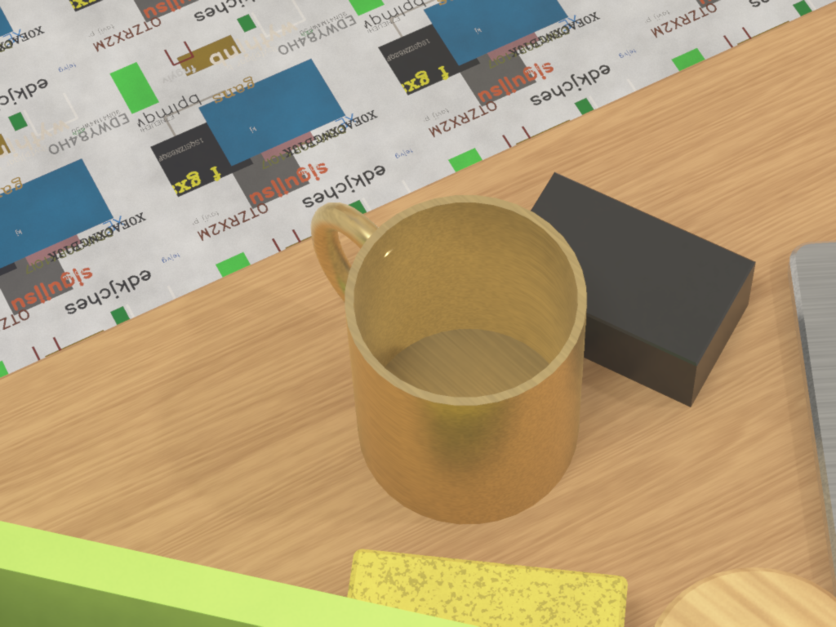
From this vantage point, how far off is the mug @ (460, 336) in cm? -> 95.0
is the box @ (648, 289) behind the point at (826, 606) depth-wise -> Yep
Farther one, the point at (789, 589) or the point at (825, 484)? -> point at (825, 484)
